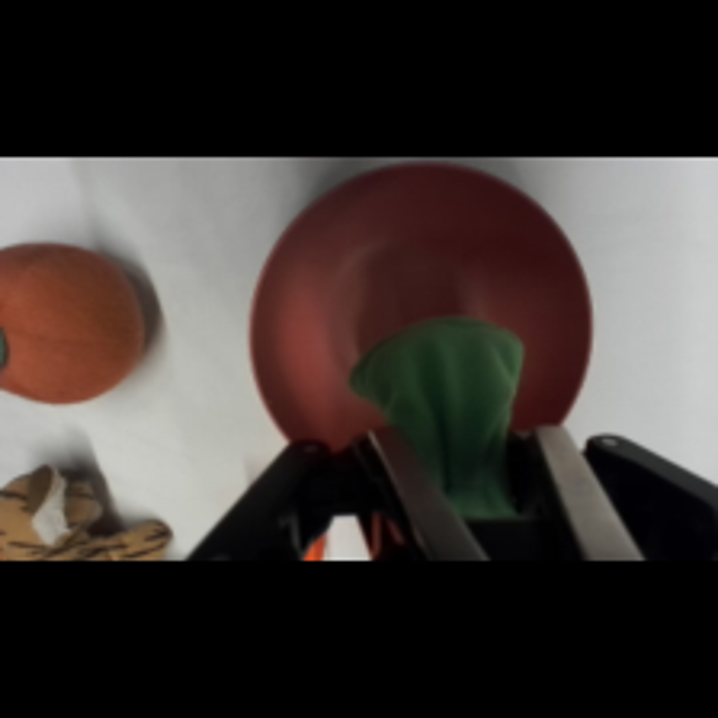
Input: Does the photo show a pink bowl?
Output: Yes
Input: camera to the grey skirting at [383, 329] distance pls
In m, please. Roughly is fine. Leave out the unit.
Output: Not in view
